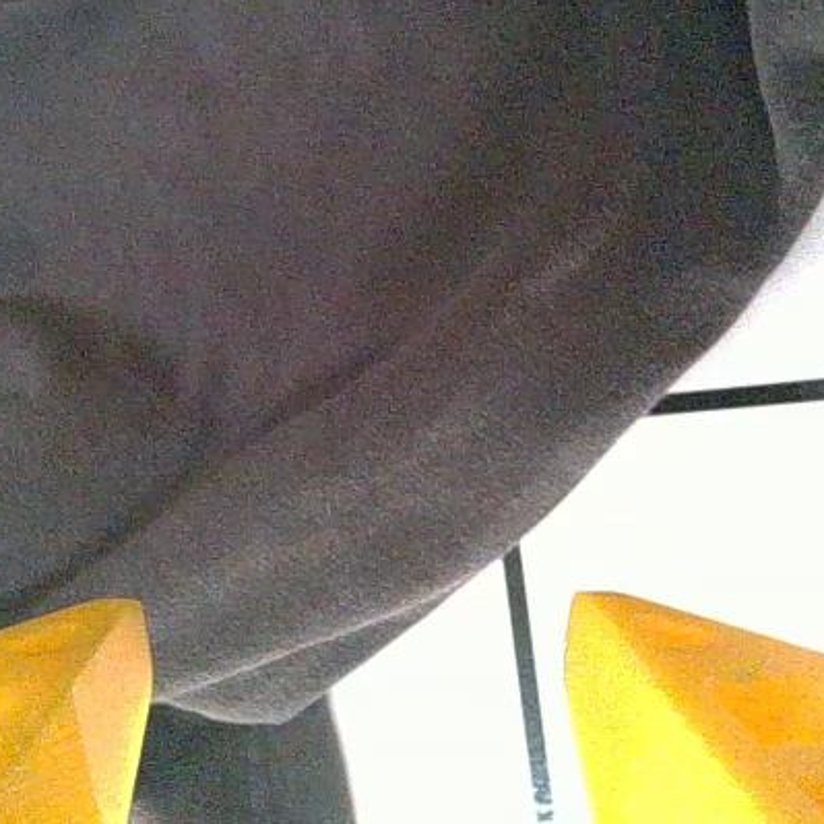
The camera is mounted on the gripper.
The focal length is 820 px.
Sideways adjustment for the grey cloth at (199,226)? I need it in centimetres.
Something like 3.6 centimeters to the left.
Distance from the jaw tips to the grey cloth at (199,226) along the approach axis? I need it in centimetres.
I'd say 11.8 centimeters.
